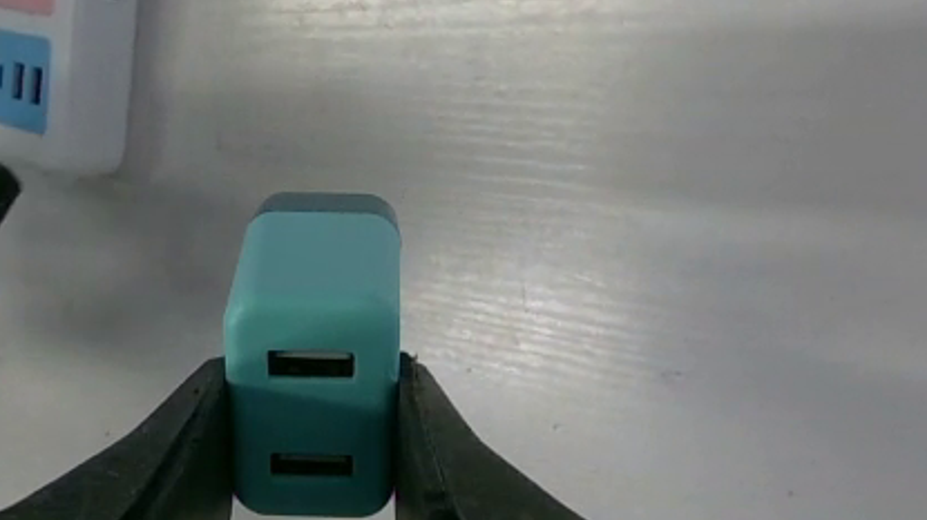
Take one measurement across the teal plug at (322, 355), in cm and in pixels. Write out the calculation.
Real size ≈ 2.5 cm
Edges: (226, 355), (398, 355)
Size in the image = 398 - 226 = 172 px
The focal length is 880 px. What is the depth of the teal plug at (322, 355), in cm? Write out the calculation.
Distance = focal length * real size / size in the image = 880 * 2.5 / 172 = 12.8 cm
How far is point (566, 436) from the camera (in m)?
0.27
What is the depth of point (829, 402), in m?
0.23
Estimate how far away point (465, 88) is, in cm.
26.4
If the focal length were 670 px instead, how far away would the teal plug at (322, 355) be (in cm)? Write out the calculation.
Distance = focal length * real size / size in the image = 670 * 2.5 / 172 = 9.7 cm
